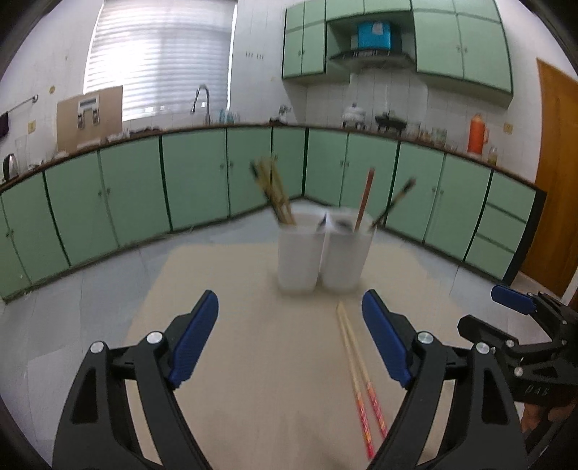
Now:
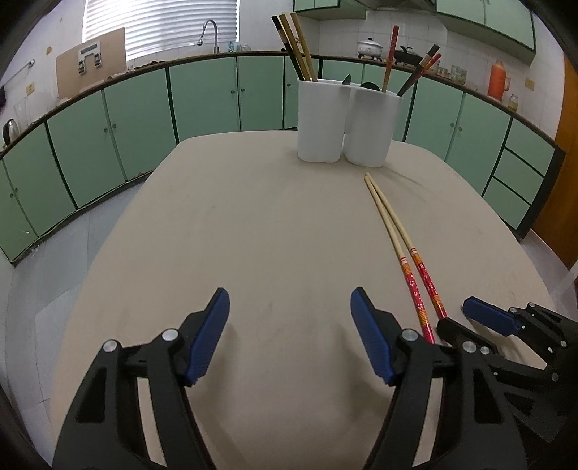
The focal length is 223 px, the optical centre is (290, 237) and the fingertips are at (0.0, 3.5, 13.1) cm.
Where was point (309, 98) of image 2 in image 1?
[288, 242]
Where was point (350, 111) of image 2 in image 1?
[325, 251]
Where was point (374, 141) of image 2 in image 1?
[347, 269]
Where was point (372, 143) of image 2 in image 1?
[346, 270]
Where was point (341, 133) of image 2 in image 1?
[317, 268]
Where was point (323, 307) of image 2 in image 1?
[293, 434]
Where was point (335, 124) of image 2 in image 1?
[311, 261]
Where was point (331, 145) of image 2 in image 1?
[308, 278]
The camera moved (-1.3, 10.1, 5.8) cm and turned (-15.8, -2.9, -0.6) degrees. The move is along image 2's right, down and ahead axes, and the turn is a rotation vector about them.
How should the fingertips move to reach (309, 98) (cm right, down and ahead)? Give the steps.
Match in image 1: (288, 242)
Lens distortion: too large to triangulate
Estimated depth ≈ 25.0 cm
Right of the camera ≈ 2.5 cm
Down from the camera ≈ -18.1 cm
Offset = (right, down, depth) - fingertips = (2.5, -18.1, 25.0) - (0.0, 3.5, 13.1) = (2.5, -21.6, 11.9) cm
Would the fingertips close on that exact spot? no
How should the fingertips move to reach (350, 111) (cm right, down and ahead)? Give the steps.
Match in image 1: (325, 251)
Lens distortion: too large to triangulate
Estimated depth ≈ 26.7 cm
Right of the camera ≈ 8.4 cm
Down from the camera ≈ -17.5 cm
Offset = (right, down, depth) - fingertips = (8.4, -17.5, 26.7) - (0.0, 3.5, 13.1) = (8.4, -21.0, 13.6) cm
Would the fingertips close on that exact spot? no
